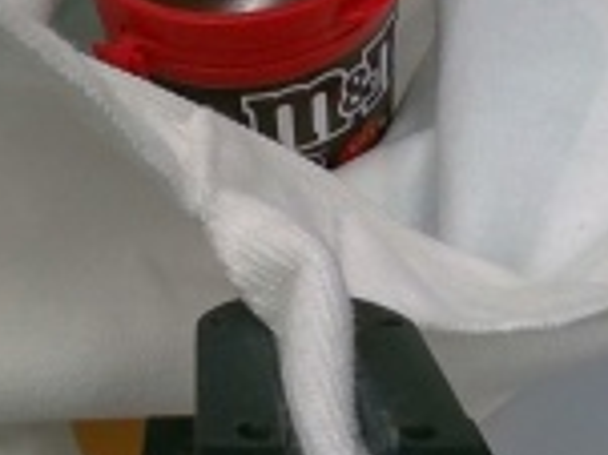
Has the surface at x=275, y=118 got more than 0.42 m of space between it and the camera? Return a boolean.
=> False
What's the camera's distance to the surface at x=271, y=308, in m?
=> 0.095 m
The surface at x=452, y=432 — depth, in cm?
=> 7.9 cm
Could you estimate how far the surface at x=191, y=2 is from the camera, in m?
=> 0.166 m
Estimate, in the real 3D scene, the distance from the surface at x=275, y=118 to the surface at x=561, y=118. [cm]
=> 6.7 cm
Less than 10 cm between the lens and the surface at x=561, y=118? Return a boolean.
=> False
